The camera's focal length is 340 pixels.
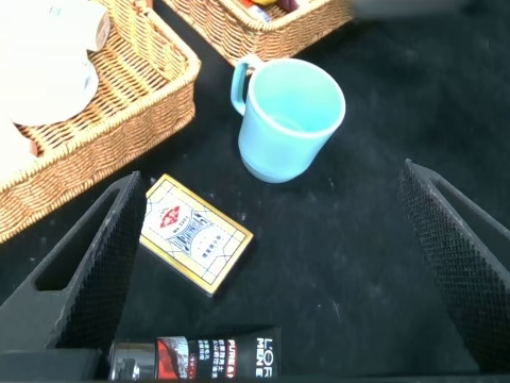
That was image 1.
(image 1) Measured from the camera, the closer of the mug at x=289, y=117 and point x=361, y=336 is point x=361, y=336.
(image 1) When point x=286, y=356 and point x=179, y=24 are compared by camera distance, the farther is point x=179, y=24.
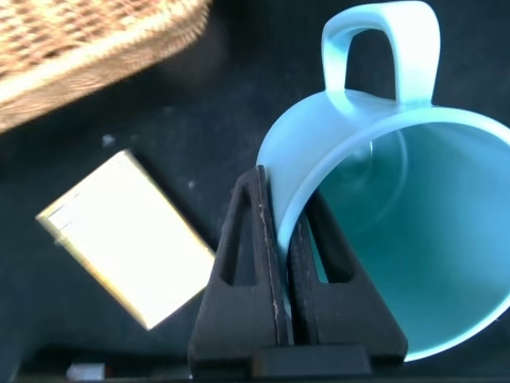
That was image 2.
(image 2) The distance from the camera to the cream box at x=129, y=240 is 8 inches.
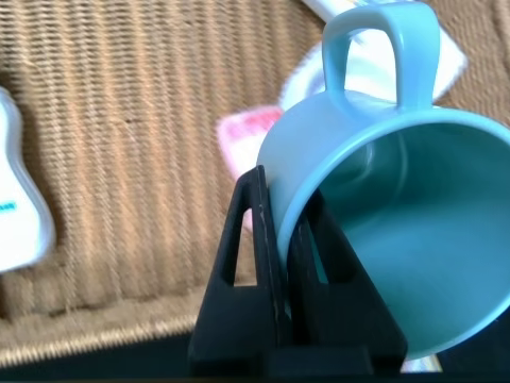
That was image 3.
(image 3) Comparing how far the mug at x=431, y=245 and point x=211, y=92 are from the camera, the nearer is the mug at x=431, y=245.
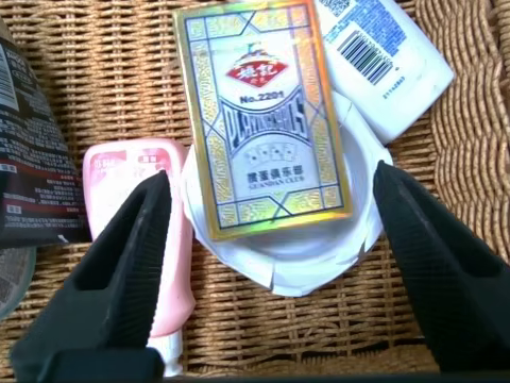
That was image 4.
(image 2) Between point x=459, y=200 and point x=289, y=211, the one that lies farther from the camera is point x=459, y=200.
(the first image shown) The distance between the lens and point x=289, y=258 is 12 inches.
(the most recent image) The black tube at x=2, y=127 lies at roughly 6 inches from the camera.
